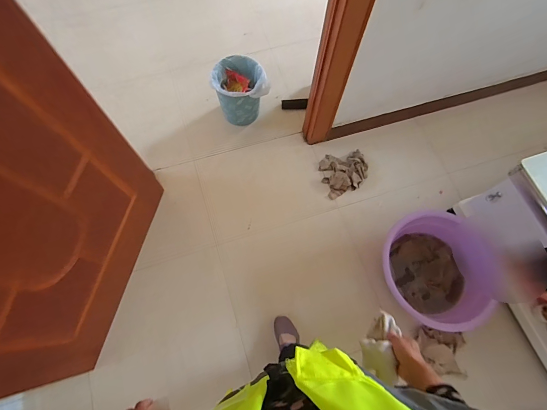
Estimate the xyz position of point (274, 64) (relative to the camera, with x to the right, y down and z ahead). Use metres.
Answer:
(0.004, -0.834, 1.787)

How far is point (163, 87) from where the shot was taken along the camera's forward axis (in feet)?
5.90

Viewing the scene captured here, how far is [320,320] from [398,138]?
98.3 cm

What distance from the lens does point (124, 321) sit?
126.9 cm

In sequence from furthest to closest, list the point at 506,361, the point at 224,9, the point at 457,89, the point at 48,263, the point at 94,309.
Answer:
the point at 224,9 > the point at 457,89 > the point at 506,361 > the point at 94,309 > the point at 48,263

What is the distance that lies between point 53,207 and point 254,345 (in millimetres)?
889

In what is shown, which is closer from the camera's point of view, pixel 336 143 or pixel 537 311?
pixel 537 311

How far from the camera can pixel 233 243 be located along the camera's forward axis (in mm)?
1386

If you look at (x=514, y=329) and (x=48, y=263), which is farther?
(x=514, y=329)

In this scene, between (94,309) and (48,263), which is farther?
(94,309)

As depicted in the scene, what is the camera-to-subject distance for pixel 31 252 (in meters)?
0.79

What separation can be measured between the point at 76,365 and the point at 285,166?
118.4 centimetres

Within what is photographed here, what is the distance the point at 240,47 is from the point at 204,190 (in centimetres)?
104.7

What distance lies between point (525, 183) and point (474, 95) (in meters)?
0.77

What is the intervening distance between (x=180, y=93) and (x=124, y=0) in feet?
3.48

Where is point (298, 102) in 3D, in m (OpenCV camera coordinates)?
(0.133, -0.545, 1.598)

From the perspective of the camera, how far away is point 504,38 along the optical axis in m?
1.37

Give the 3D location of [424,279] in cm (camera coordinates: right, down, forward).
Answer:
(66.1, 32.8, 131.9)

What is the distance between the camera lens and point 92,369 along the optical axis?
1.18m

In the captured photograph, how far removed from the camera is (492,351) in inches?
50.30

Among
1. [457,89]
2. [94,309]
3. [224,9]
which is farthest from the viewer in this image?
[224,9]

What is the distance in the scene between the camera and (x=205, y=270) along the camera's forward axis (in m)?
1.36

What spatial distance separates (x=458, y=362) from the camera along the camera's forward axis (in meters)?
1.29
